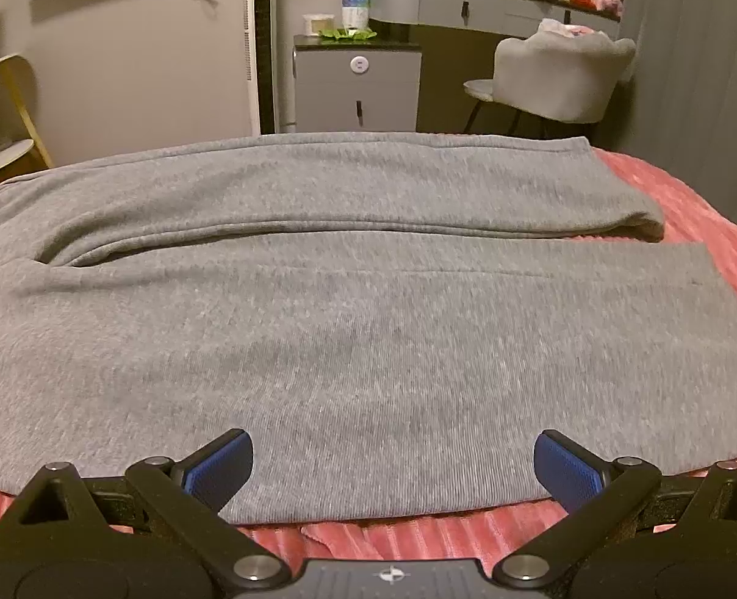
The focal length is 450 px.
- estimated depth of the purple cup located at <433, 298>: not in frame
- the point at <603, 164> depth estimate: 58.1 centimetres
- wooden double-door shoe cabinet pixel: not visible
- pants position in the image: <386, 328>
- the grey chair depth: 125.1 centimetres
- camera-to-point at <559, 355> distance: 30.7 centimetres
